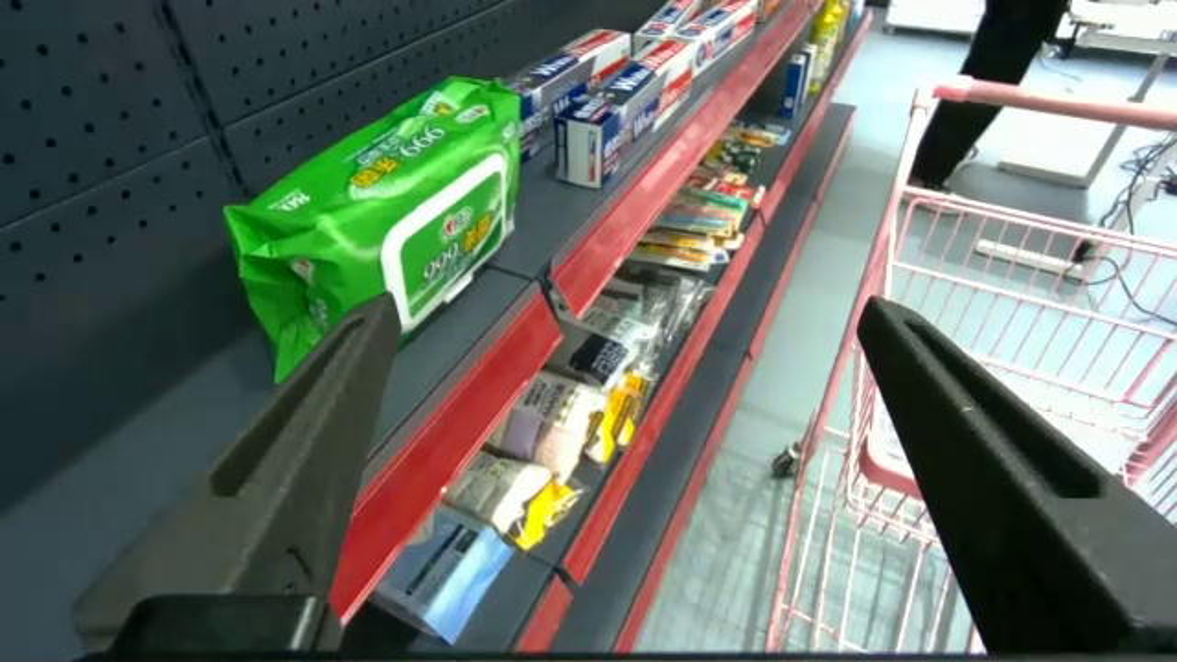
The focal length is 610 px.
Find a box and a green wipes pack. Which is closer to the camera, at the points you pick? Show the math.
Box: pixel (607, 120), depth ≈ 48.7 cm
Green wipes pack: pixel (381, 219), depth ≈ 31.4 cm
Comparison: 31.4 < 48.7
Answer: green wipes pack
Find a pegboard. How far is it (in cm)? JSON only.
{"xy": [96, 102], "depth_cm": 44.9}
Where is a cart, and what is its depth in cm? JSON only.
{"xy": [1073, 348], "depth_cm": 167.6}
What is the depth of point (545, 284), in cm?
42.7
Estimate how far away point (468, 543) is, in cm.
68.7
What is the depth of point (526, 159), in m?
0.55
